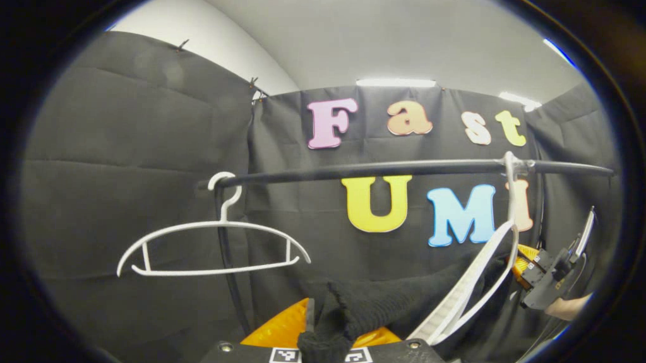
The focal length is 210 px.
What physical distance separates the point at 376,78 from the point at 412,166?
2.96 m

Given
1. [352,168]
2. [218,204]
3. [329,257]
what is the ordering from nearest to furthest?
[352,168]
[218,204]
[329,257]

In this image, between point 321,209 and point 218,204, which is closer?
point 218,204

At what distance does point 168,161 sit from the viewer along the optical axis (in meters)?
0.65

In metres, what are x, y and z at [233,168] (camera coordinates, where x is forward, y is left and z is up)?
(1.007, 0.481, 0.083)

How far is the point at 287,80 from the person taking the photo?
2.37 meters

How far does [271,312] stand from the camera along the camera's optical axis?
35.34 inches

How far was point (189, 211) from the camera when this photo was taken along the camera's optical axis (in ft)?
2.33

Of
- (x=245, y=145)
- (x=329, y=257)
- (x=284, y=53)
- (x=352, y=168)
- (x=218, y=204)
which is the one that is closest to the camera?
(x=352, y=168)

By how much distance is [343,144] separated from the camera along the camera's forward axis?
104.6 centimetres

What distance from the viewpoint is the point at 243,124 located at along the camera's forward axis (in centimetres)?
113.2

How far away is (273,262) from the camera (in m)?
0.93

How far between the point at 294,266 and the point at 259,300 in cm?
35.9

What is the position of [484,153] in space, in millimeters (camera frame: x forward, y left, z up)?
(835, -880, 193)

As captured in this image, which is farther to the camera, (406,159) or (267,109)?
(267,109)

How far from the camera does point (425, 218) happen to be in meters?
0.83

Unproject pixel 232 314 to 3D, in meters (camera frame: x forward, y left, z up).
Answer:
(0.725, 0.459, -0.752)

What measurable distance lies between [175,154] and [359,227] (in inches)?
35.88

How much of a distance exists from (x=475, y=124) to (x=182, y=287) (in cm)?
171.6

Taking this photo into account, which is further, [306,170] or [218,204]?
[218,204]

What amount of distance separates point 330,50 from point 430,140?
2018mm

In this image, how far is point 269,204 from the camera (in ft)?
3.33

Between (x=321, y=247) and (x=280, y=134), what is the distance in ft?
2.48
